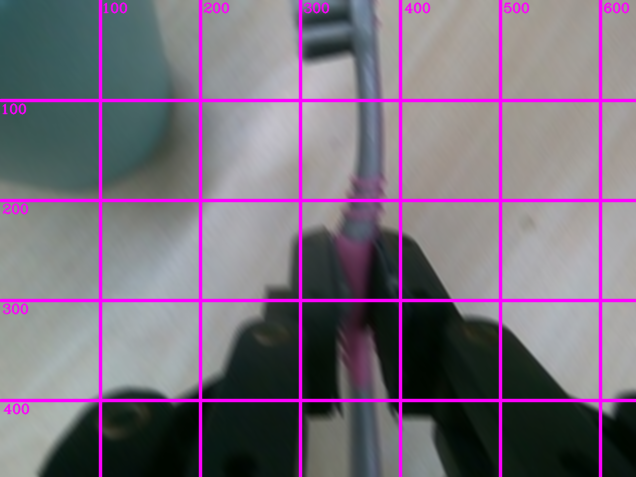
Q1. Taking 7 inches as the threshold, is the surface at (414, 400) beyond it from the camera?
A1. nope

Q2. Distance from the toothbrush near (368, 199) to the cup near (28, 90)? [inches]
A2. around 2.7 inches

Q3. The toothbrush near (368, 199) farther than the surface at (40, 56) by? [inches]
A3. around 1.0 inches

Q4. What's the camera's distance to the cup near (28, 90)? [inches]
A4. around 3.0 inches

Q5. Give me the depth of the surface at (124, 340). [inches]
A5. around 6.0 inches

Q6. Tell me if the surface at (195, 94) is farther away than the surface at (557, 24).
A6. nope

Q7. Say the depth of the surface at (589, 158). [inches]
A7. around 7.3 inches

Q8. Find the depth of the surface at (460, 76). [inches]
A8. around 7.1 inches

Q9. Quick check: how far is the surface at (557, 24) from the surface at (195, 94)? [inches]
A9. around 6.2 inches

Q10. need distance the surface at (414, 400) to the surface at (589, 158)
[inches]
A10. around 6.2 inches

